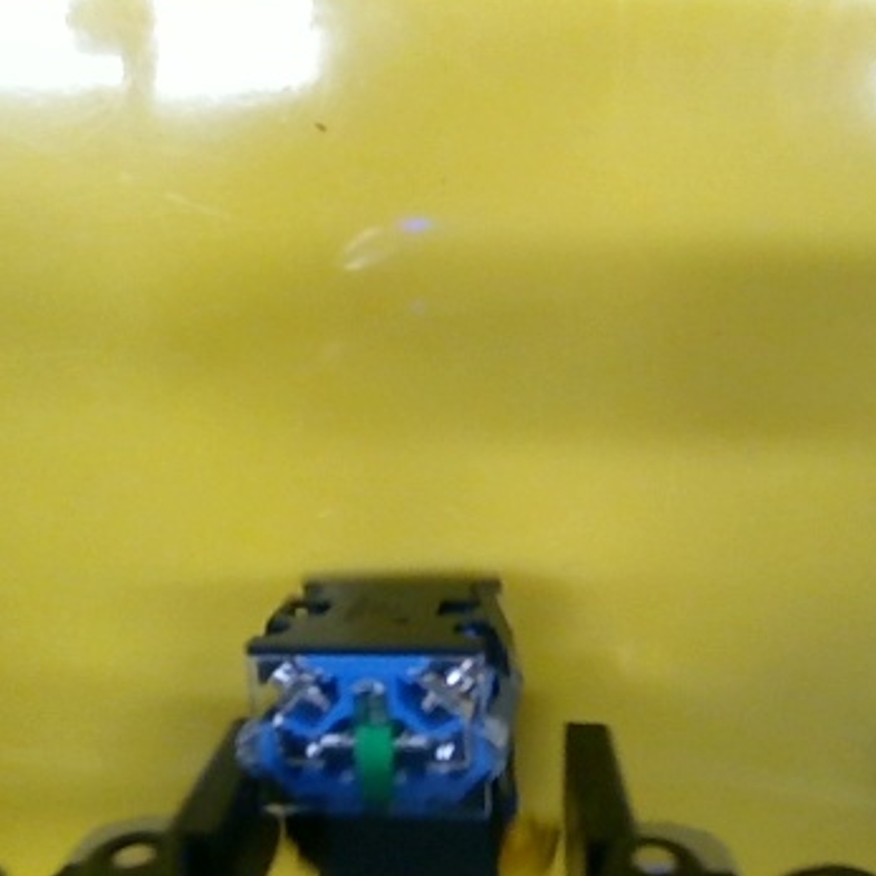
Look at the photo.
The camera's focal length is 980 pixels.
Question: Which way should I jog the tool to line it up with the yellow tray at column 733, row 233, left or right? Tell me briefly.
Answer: To reach the yellow tray at column 733, row 233, the hand has to go right.

